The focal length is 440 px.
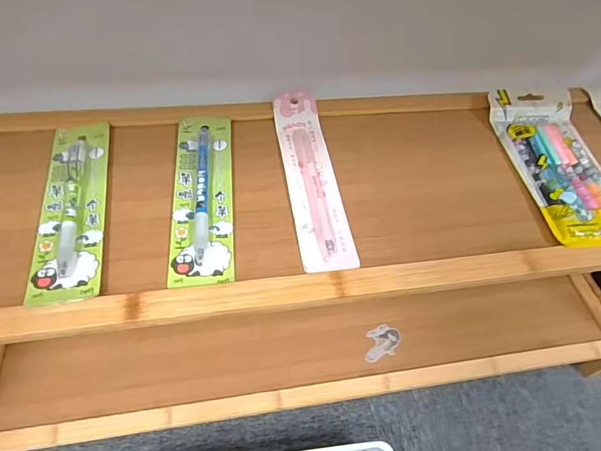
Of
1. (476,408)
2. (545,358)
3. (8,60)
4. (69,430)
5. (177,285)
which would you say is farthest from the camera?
(476,408)

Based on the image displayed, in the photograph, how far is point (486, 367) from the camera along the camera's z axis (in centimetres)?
58.4

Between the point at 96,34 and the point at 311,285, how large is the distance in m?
0.40

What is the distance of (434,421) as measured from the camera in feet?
2.13

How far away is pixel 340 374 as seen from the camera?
1.865ft

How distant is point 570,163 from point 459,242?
15.2cm

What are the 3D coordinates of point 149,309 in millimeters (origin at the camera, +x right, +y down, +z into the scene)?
(-106, 59, 305)

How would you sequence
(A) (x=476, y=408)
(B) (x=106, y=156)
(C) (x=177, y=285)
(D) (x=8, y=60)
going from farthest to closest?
(A) (x=476, y=408) > (D) (x=8, y=60) > (B) (x=106, y=156) > (C) (x=177, y=285)

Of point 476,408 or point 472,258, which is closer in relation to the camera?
point 472,258

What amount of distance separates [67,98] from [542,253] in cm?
51.2

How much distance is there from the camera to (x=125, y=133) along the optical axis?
415 millimetres

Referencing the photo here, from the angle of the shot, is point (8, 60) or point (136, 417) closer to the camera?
point (8, 60)

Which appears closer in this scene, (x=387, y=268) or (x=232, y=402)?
(x=387, y=268)

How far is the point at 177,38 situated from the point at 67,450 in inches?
22.51

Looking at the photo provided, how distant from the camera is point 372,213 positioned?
0.37m

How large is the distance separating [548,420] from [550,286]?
0.20 meters

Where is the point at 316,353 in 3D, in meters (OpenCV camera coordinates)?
(0.022, 0.171, 0.581)

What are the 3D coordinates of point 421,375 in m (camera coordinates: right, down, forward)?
(0.158, 0.196, 0.571)

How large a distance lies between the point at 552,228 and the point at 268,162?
0.25m

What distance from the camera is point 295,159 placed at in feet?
1.34

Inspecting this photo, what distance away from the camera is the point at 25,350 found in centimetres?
55.4

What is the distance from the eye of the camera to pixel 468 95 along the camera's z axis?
0.47 m

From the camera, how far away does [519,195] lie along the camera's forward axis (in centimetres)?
40.1
